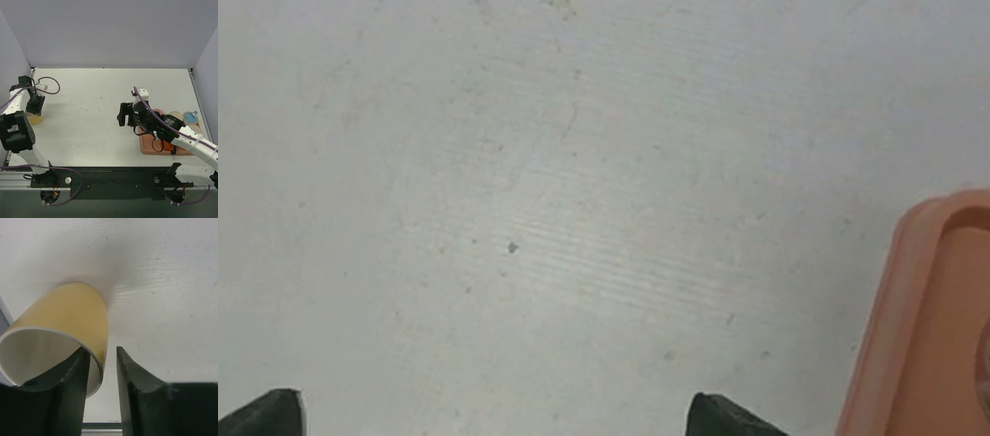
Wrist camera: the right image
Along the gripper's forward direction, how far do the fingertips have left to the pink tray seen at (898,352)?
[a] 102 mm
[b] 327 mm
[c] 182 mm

[a]

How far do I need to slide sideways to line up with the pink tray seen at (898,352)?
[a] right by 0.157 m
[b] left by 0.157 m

[a]

